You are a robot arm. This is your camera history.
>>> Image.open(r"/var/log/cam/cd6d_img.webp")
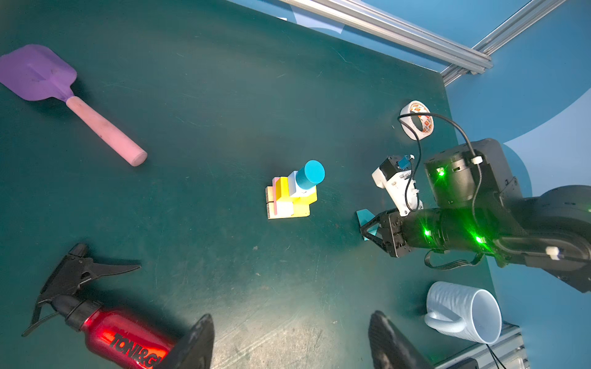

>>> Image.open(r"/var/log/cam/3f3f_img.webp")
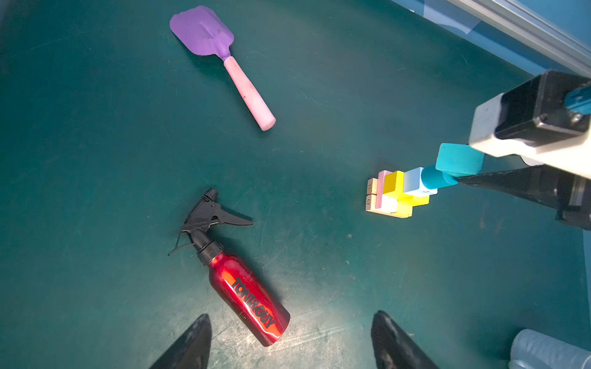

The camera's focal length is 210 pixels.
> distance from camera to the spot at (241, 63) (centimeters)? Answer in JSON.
{"value_cm": 32.3}
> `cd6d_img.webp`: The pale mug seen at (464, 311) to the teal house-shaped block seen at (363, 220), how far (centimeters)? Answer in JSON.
{"value_cm": 23.4}
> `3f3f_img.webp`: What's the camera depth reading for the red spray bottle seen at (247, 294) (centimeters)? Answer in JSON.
{"value_cm": 24.4}
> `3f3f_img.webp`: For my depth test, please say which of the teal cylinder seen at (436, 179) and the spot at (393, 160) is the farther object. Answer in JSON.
{"value": "spot at (393, 160)"}
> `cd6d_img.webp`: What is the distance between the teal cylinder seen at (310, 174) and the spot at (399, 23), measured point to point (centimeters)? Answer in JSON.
{"value_cm": 45.5}
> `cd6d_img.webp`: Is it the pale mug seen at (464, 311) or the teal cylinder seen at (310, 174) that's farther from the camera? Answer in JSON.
{"value": "pale mug"}
